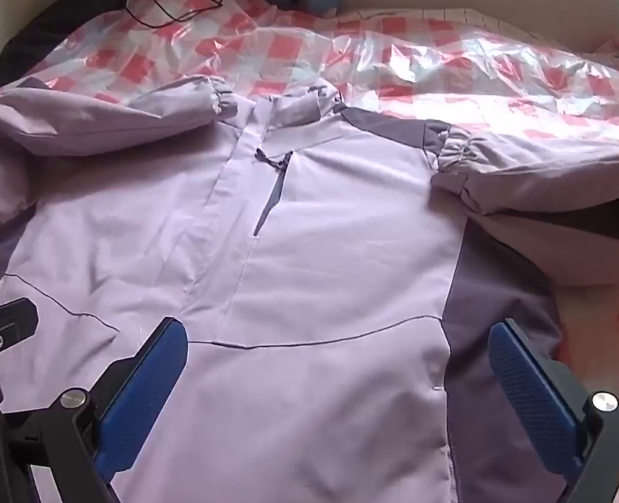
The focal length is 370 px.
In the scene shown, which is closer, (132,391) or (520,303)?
(132,391)

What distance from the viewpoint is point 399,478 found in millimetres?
162

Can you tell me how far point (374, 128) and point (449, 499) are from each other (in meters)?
0.361

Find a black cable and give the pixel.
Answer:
(220, 2)

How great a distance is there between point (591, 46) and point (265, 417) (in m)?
1.230

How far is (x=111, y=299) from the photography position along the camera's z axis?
25.3 centimetres

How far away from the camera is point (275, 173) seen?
0.354m

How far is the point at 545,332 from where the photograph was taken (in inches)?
8.23

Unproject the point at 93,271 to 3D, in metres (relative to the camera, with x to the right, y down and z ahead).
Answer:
(-0.178, 0.021, 0.268)

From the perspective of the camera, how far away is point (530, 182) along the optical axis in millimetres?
235

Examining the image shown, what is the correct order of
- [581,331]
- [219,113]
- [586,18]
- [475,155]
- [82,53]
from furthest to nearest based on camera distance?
[586,18], [82,53], [219,113], [475,155], [581,331]

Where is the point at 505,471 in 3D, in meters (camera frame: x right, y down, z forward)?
(0.103, 0.124, 0.155)

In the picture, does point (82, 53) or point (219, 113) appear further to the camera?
point (82, 53)

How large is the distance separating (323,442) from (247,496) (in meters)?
0.052

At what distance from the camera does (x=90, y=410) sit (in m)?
0.067

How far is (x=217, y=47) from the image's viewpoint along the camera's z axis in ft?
2.006

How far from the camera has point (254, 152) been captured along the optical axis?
38.3 centimetres

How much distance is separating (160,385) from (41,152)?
366mm
